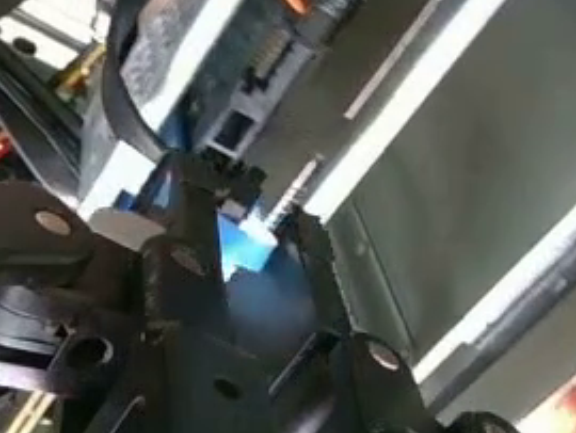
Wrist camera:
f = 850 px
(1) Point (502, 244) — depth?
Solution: 226 mm.
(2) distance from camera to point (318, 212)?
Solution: 178 mm.
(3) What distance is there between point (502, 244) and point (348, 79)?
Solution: 81 mm.
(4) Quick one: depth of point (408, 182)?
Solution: 275 mm.
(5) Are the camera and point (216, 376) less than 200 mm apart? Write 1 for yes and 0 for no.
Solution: 1
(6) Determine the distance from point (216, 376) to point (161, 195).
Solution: 64 mm.
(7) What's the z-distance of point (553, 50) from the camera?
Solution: 232 mm.
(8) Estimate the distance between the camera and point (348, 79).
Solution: 166 mm.
